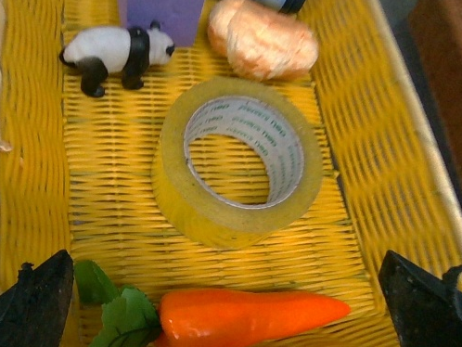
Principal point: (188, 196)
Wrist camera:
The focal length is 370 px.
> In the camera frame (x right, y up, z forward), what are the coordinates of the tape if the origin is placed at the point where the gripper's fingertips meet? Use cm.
(2.9, 8.0, 16.2)
